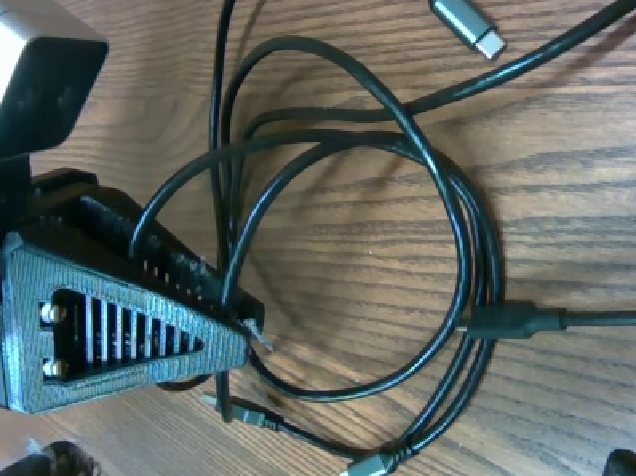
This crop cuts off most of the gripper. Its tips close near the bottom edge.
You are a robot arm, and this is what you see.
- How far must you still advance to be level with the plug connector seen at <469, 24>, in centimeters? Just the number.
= 12.7
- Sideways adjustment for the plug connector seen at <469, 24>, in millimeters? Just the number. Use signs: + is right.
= +39
